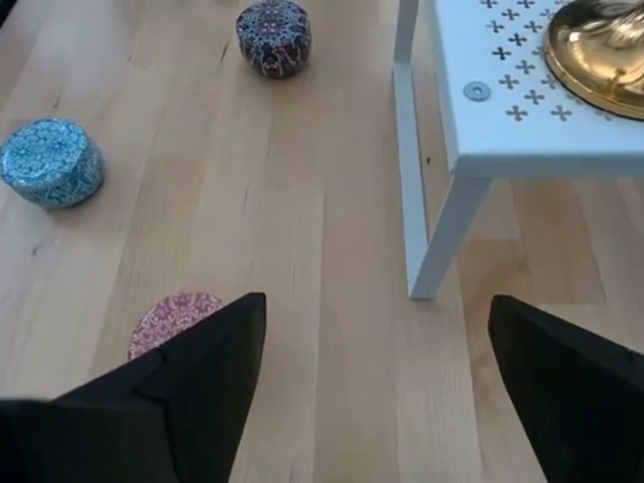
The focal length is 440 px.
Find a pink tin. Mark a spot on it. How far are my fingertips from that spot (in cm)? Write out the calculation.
Where the fingertips would meet: at (385, 314), depth ≈ 10.9 cm
Pink tin: at (169, 322), depth ≈ 23.9 cm
Forward = object depth - fingertip depth = 23.9 - 10.9 = 13.0 cm
Right of the fingertips ≈ -10.6 cm
Down from the fingertips ≈ 2.7 cm
Distance = √(forward² + right² + down²) = √(13.0² + (-10.6)² + 2.7²) = 17.0 cm
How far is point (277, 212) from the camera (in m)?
0.32
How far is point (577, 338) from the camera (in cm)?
7.9
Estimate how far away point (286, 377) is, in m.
0.26
